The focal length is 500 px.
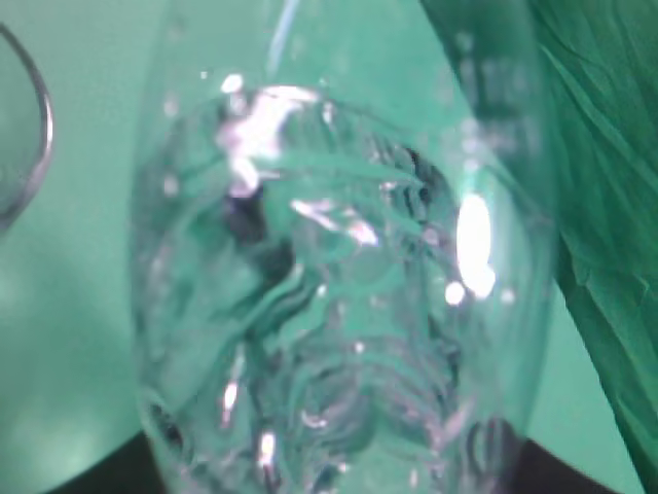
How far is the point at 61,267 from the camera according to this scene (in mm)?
176

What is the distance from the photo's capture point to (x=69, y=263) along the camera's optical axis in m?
0.178

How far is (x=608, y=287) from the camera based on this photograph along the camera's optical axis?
1.235 ft

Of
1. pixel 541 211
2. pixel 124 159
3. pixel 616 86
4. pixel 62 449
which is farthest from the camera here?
pixel 541 211

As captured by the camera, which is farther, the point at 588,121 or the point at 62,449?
the point at 588,121

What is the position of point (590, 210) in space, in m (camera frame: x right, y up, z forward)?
(0.194, 0.014, 0.379)

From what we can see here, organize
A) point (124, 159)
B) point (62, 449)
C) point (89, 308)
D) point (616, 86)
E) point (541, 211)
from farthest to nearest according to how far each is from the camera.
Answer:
point (541, 211), point (616, 86), point (124, 159), point (89, 308), point (62, 449)

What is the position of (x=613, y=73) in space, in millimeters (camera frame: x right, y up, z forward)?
(198, 109, 358)

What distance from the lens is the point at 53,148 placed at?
0.636 ft

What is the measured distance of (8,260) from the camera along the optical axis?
168 mm

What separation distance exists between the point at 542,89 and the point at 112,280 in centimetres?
34.2

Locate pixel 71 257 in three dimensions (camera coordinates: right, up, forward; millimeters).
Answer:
(-91, -10, 179)

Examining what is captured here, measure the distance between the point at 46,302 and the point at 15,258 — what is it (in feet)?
0.058

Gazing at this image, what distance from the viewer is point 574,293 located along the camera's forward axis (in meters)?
0.391

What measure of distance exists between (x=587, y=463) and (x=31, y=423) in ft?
1.005

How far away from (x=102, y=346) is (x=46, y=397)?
22 mm

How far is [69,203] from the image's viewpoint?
18.7cm

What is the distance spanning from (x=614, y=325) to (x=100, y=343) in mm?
353

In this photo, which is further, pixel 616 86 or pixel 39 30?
pixel 616 86

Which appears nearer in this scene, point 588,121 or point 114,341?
point 114,341

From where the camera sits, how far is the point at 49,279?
17.2 cm

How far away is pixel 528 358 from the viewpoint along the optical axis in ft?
1.085

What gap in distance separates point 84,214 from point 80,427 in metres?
0.075
